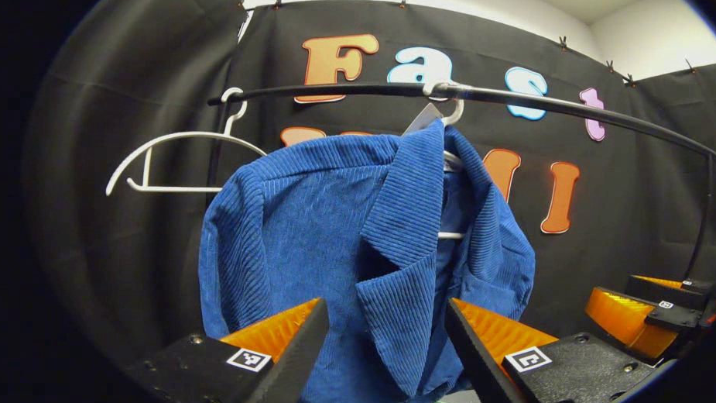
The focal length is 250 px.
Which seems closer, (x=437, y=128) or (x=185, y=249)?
(x=437, y=128)

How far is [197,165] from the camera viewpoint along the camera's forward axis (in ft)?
2.23

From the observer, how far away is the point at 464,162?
24.1 cm

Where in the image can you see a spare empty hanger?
(163, 163)

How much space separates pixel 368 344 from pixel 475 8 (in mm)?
1259

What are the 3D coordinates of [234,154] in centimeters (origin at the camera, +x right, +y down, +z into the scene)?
(-44.3, -17.6, 79.0)

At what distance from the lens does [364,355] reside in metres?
0.22

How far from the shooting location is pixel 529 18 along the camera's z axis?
552 millimetres

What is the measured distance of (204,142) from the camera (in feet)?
2.31

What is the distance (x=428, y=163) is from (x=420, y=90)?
0.334 ft

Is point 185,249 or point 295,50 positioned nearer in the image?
point 185,249

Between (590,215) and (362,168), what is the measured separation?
869mm

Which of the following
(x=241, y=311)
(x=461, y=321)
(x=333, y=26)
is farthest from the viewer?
(x=333, y=26)

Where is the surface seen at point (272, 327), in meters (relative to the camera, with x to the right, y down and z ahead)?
(-0.046, 0.074, 0.107)

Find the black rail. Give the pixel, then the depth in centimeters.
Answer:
[554, 103], 17.6 centimeters

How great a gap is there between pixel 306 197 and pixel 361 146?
0.215 feet

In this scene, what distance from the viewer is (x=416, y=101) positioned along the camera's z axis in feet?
2.21

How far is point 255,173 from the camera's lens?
164 mm

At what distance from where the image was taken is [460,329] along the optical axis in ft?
0.35
